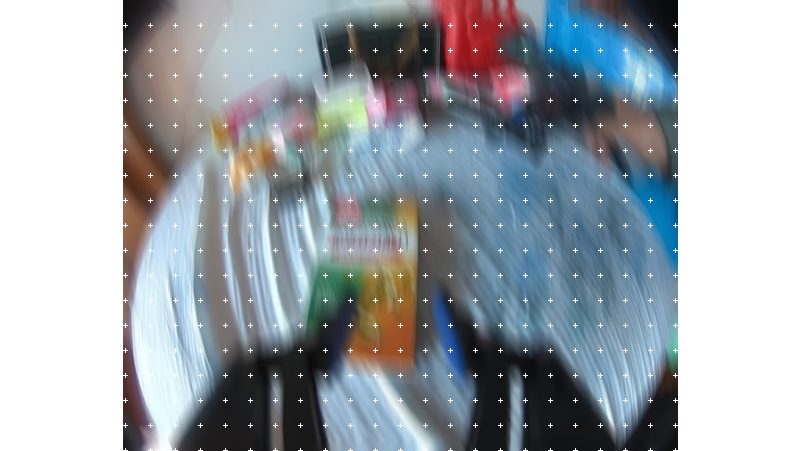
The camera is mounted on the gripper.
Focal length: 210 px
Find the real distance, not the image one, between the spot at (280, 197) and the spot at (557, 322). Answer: 13 inches
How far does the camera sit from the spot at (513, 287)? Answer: 7 inches
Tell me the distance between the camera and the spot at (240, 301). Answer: 7 inches
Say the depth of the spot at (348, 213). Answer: 8 inches
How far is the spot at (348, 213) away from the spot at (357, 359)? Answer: 5 inches
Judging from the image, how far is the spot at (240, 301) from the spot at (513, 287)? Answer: 11 inches
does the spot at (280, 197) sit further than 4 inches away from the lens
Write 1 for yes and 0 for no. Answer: 1
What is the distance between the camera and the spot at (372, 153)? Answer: 11 inches
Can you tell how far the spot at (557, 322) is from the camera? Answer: 6 inches
